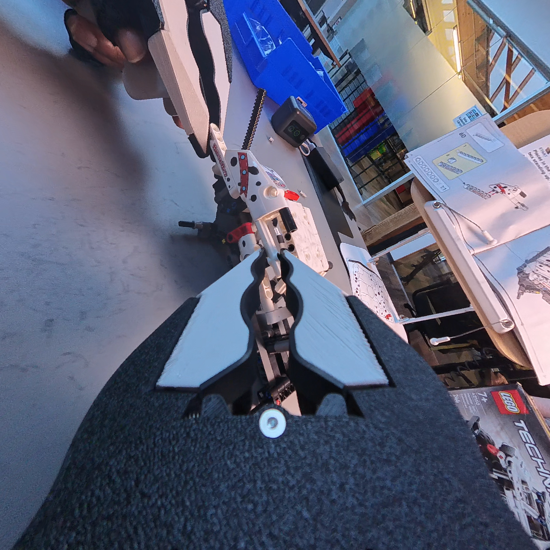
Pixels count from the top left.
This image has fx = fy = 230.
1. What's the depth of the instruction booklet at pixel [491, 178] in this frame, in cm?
33.9 centimeters
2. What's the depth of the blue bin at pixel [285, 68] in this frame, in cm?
47.0 centimeters
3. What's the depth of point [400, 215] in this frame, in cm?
238.2 centimeters
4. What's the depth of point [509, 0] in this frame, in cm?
284.2 centimeters
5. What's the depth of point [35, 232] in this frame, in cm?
12.9 centimeters
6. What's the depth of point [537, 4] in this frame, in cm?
268.4 centimeters
